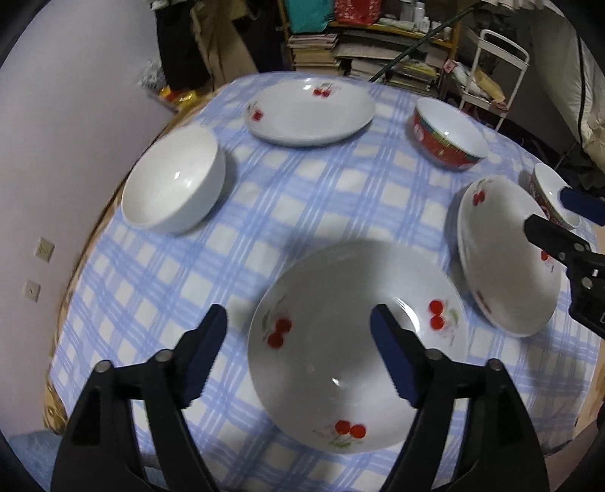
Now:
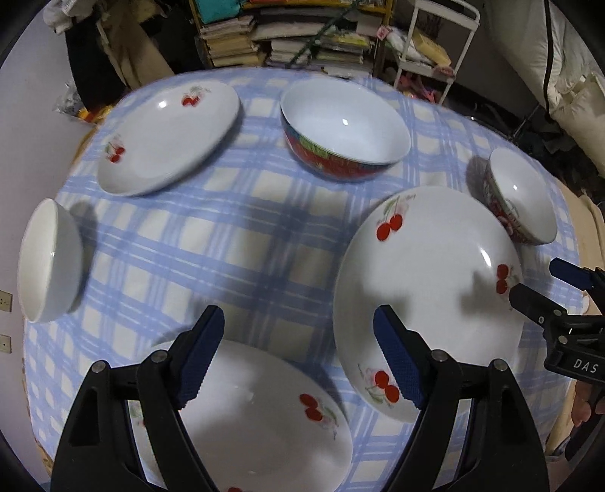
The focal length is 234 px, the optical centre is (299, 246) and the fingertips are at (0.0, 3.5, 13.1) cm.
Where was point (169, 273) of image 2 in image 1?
[326, 204]
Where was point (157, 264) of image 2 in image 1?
[315, 196]
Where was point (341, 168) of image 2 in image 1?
[453, 156]
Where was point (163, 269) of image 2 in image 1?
[321, 200]
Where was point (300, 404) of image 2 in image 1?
[427, 313]
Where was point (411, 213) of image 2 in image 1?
[489, 191]
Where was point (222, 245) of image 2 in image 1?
[376, 189]
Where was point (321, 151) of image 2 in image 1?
[446, 142]
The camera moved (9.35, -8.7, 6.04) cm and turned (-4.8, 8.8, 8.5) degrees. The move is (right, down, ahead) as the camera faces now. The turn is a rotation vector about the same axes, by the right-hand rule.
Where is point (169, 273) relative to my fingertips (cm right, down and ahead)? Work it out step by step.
Match in image 1: (326, 204)
Lens distortion: too large to triangulate
Depth ≈ 17.4 cm
Right of the camera ≈ -10.9 cm
Down from the camera ≈ 2.3 cm
From the fingertips = (right, down, depth) - fingertips = (-10.9, 2.3, 17.4) - (0.0, 3.5, 13.1) = (-10.9, -1.2, 4.3) cm
Between the fingers? no
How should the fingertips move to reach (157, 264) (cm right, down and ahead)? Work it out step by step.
Match in image 1: (315, 196)
Lens distortion: too large to triangulate
Depth ≈ 17.6 cm
Right of the camera ≈ -12.4 cm
Down from the camera ≈ 1.6 cm
From the fingertips = (right, down, depth) - fingertips = (-12.4, 1.6, 17.6) - (0.0, 3.5, 13.1) = (-12.4, -1.9, 4.5) cm
Between the fingers? no
